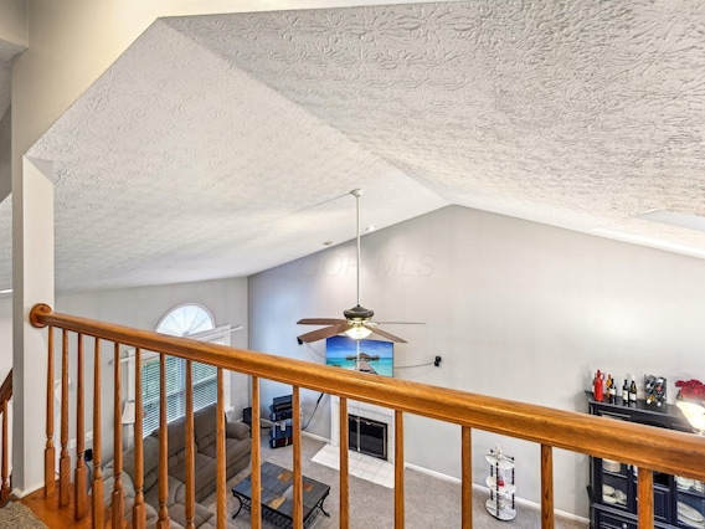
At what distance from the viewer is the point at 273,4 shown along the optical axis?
955 mm

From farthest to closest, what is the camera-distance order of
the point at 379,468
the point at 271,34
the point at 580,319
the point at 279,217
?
the point at 379,468, the point at 580,319, the point at 279,217, the point at 271,34

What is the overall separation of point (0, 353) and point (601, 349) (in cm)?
702

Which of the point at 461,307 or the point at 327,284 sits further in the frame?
the point at 327,284

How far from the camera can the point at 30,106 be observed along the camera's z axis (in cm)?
164

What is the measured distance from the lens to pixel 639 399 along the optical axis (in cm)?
425

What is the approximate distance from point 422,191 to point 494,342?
252 centimetres

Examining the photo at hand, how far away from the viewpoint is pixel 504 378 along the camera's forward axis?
17.0 ft

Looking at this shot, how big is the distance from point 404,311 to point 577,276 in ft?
8.20

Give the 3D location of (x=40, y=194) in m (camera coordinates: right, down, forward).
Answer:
(-1.46, -0.33, 1.74)

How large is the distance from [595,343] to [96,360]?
515 cm

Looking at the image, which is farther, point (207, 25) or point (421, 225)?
point (421, 225)

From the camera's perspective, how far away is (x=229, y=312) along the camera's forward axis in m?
6.95

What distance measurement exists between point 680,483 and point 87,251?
20.1 ft

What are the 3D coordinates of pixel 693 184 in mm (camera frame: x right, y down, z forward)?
(1364, -321, 1455)

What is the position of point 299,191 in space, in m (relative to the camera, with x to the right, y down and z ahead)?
(-0.45, -0.62, 3.13)

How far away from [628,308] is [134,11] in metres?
5.32

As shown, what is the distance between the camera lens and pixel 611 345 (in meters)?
4.48

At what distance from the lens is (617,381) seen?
4428 mm

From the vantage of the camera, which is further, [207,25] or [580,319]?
[580,319]

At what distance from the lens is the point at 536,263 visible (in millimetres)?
4955

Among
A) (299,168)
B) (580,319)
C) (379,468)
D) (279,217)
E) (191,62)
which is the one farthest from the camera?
(379,468)

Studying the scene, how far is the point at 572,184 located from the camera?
209cm
